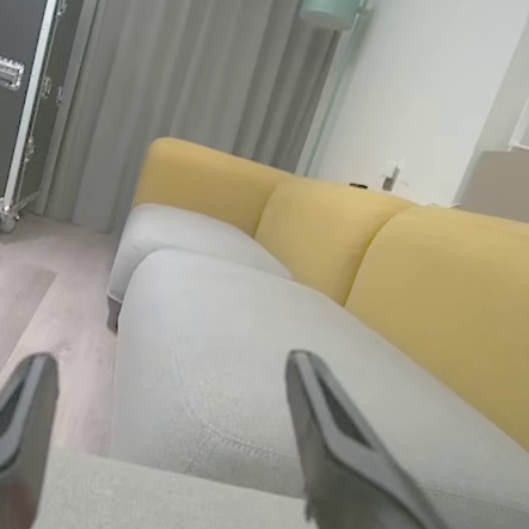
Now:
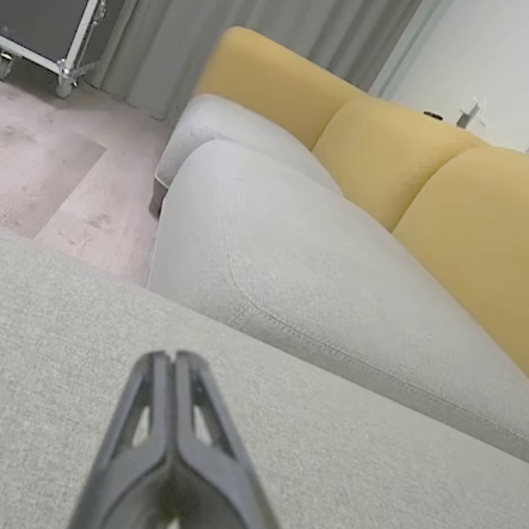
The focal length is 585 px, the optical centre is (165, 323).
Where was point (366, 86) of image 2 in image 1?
[291, 168]
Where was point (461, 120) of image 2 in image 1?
[385, 183]
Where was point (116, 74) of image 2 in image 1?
[57, 199]
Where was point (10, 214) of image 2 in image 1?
out of view
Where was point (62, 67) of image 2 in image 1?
[2, 205]
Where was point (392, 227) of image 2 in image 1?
[343, 301]
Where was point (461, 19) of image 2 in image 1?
[363, 93]
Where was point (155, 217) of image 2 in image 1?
[114, 334]
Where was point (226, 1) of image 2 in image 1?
[146, 117]
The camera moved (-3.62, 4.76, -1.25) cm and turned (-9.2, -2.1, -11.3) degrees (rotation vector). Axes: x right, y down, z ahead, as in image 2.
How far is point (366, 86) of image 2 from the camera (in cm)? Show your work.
Match in image 1: (291, 168)
Lens distortion: small
With the camera's turn undone = (291, 168) rotated by (9.2, 2.1, 11.3) degrees = (361, 93)
Shift in y = 93 − 86 = 7 px, too small to triangulate
Estimated depth ≈ 346.7 cm
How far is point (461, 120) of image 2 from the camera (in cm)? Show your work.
Match in image 1: (385, 183)
Lens distortion: small
With the camera's turn undone = (385, 183) rotated by (9.2, 2.1, 11.3) degrees = (455, 129)
Shift in y = 129 − 120 = 9 px, too small to triangulate
Estimated depth ≈ 222.9 cm
